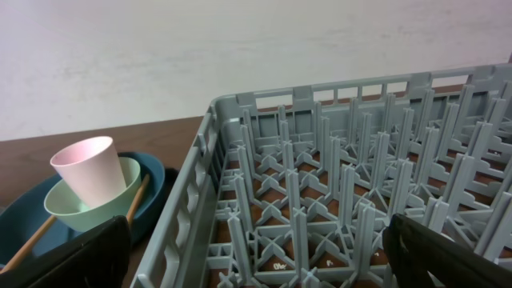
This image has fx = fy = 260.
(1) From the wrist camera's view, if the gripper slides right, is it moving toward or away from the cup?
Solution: away from
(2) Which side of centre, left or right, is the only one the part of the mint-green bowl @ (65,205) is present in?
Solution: left
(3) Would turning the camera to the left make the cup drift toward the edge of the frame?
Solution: no
